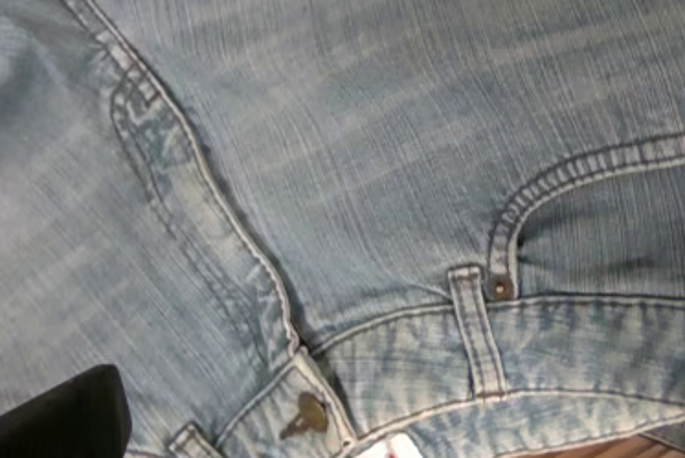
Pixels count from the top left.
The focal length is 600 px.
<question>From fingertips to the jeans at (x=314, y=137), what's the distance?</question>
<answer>Approximately 17.0 cm.</answer>
